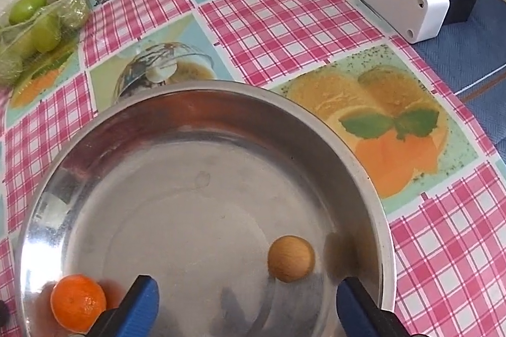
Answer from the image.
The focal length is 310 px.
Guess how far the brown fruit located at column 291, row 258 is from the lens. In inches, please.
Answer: approx. 6.2 inches
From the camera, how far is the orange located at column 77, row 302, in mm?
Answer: approx. 158 millimetres
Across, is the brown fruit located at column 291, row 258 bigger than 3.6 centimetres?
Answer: no
